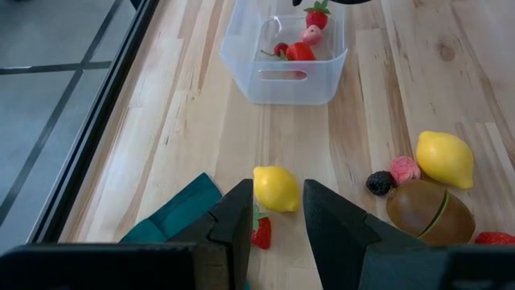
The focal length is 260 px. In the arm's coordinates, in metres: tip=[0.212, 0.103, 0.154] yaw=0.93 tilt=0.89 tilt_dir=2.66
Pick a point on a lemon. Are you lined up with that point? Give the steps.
Lemon: pixel (276, 188)
Going straight down, the gripper lands at: (305, 253)
Error right in the image ≈ -0.022 m
Error up in the image ≈ 0.057 m
Image right, in the arm's axes = (cos(yaw), sin(yaw)) = (cos(0.93), sin(0.93)) = (0.598, 0.802)
Image up, in the arm's axes = (-sin(yaw), cos(yaw)) = (-0.802, 0.598)
Move = error right × image right + error up × image up = -0.022 × (0.598, 0.802) + 0.057 × (-0.802, 0.598) = (-0.059, 0.016) m
Target = tip + move = (0.212, 0.103) + (-0.059, 0.016) = (0.153, 0.119) m
Length of the move = √((-0.059)² + 0.016²) = 0.061 m
Lined up (within 0.02 m)? 0.061 ≥ 0.02, so no
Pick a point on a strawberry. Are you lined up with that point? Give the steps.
Strawberry: pixel (261, 225)
Going straight down, the gripper lands at: (305, 253)
Error right in the image ≈ -0.040 m
Error up in the image ≈ 0.025 m
Image right, in the arm's axes = (cos(yaw), sin(yaw)) = (cos(0.93), sin(0.93)) = (0.598, 0.802)
Image up, in the arm's axes = (-sin(yaw), cos(yaw)) = (-0.802, 0.598)
Move = error right × image right + error up × image up = -0.040 × (0.598, 0.802) + 0.025 × (-0.802, 0.598) = (-0.044, -0.017) m
Target = tip + move = (0.212, 0.103) + (-0.044, -0.017) = (0.168, 0.086) m
Length of the move = √((-0.044)² + (-0.017)²) = 0.047 m
Lined up (within 0.02 m)? 0.047 ≥ 0.02, so no
